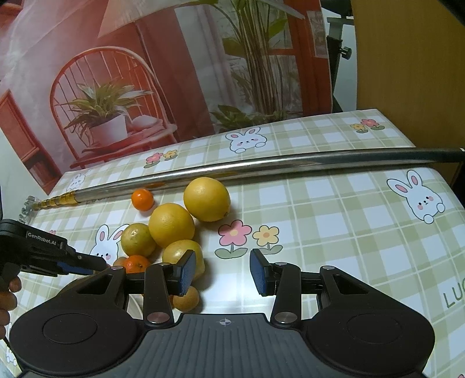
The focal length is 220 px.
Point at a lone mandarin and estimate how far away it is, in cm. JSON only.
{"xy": [142, 199], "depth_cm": 35.1}
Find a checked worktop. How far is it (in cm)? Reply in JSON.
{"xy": [334, 220], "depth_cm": 24.8}
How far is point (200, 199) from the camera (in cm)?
28.0
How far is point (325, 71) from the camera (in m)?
0.56
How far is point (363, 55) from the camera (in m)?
0.36
